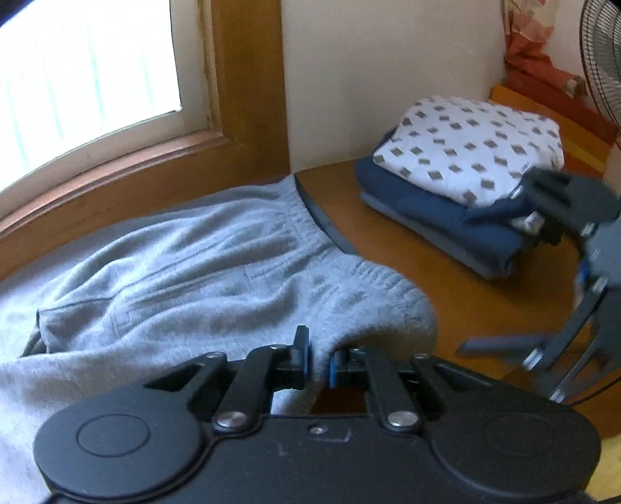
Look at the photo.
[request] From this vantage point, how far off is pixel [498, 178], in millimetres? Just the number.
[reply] 246
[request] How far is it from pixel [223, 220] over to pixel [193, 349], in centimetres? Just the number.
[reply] 20.1
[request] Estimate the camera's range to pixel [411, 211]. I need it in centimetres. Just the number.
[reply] 31.1
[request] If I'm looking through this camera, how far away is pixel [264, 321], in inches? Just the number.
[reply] 9.3
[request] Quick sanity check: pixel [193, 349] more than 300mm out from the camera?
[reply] no
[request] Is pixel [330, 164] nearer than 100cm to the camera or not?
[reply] yes
